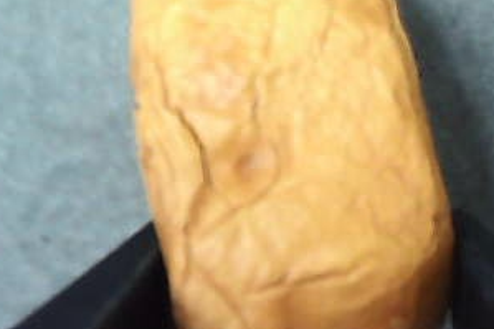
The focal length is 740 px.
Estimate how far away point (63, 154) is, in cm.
16.1
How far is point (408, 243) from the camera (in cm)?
10.0
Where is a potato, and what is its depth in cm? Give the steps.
Pixel: (299, 202)
Edges: (142, 169), (427, 119)
Span in pixels = √((427 − 142)² + (169 − 119)²) = 289 px
Real span ≈ 4.2 cm
Distance from the camera = focal length × real span ÷ span in pixels = 740 × 4.2 ÷ 289 = 10.8 cm
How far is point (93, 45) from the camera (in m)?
0.169
